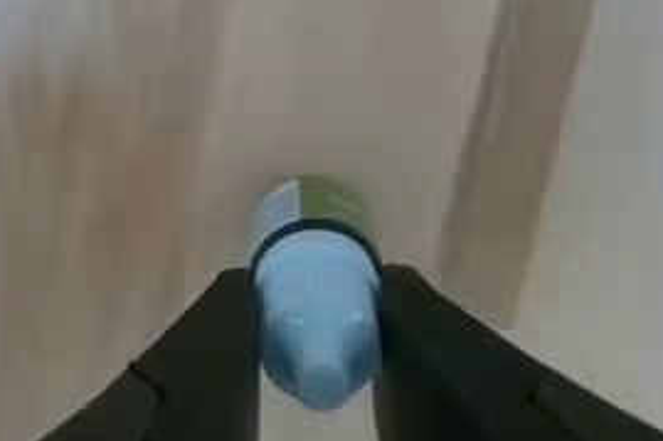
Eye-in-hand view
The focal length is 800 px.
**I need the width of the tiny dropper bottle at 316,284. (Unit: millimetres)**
15 millimetres

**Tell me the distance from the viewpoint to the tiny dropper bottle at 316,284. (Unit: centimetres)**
9.7 centimetres

